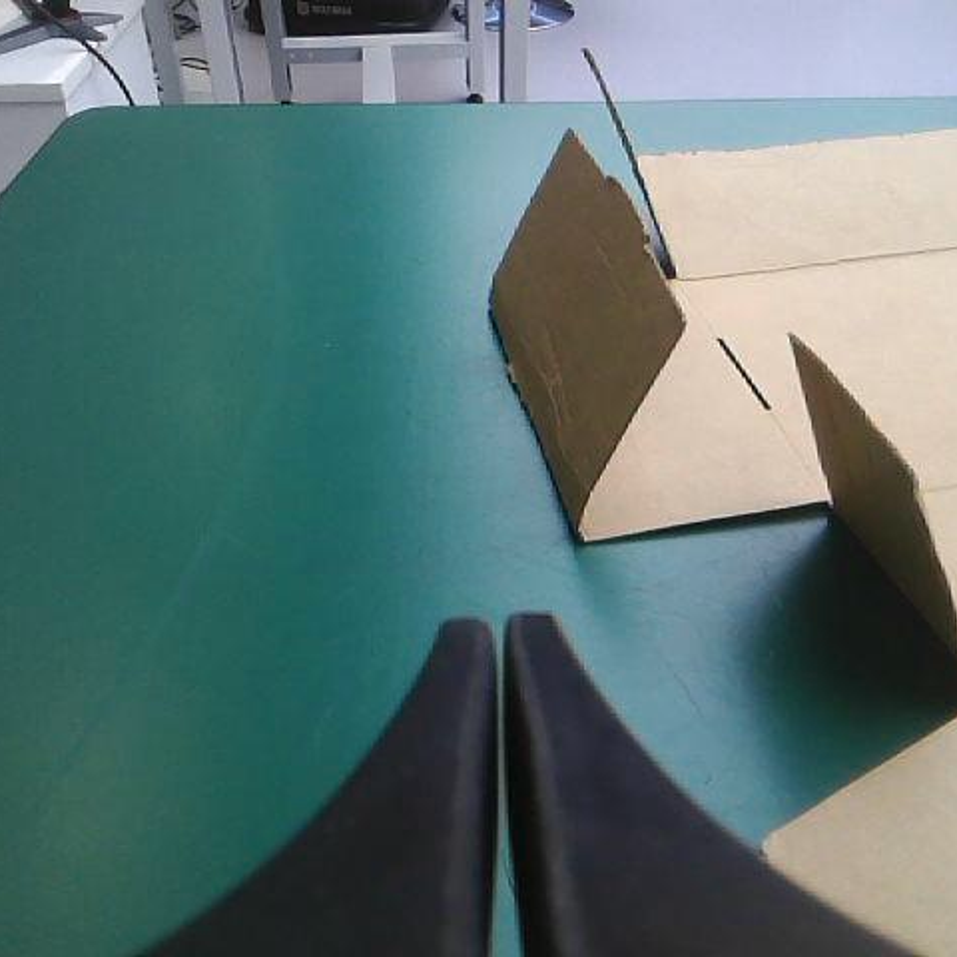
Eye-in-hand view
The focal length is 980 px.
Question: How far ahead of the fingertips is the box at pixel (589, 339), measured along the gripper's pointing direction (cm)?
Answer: ~28.9 centimetres

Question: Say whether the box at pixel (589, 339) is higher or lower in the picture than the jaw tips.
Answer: higher

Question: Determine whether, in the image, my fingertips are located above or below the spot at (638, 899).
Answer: above

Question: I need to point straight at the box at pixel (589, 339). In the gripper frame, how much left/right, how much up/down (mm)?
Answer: right: 41 millimetres / down: 37 millimetres

